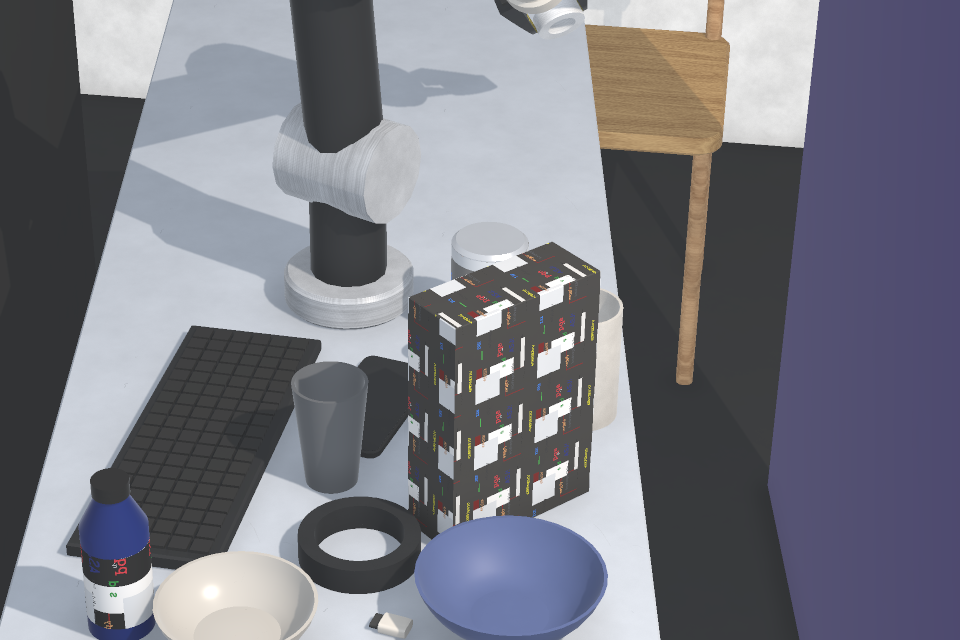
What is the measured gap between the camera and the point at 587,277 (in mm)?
1797

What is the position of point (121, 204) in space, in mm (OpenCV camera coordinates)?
(-387, -125, 2357)

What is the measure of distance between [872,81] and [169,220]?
2.844ft

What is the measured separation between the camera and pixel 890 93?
8.208 feet

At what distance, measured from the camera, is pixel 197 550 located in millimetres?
1813

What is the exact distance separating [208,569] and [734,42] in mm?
2741

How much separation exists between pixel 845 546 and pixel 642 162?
1.71 m

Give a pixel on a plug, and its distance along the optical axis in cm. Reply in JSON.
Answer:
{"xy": [392, 624], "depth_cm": 174.8}

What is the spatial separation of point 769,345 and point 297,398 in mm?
2008

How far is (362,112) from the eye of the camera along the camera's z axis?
2048 mm

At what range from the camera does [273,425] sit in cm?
197.7

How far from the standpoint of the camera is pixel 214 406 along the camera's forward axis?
6.559 ft

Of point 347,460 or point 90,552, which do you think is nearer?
point 90,552

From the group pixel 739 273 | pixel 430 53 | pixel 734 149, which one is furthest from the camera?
pixel 734 149

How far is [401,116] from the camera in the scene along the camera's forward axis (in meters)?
2.55

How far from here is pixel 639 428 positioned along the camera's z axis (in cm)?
354.0

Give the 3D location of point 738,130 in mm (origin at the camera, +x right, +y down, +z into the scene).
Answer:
(522, -383, 4407)

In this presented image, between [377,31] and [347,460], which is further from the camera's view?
[377,31]
